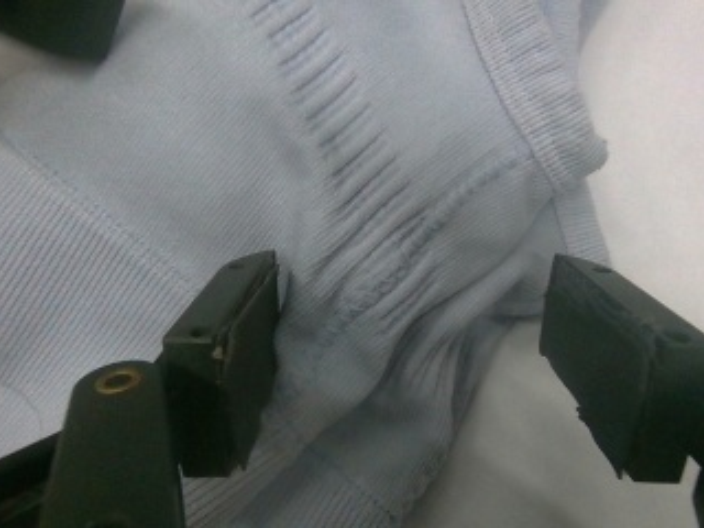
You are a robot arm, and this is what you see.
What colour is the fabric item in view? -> It's a pale greyish blue.
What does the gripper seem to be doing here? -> Handling a garment or cloth
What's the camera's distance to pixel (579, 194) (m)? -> 0.107
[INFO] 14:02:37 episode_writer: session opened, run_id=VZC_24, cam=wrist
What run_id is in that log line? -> VZC_24
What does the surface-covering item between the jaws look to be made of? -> It looks like ribbed knit fabric.
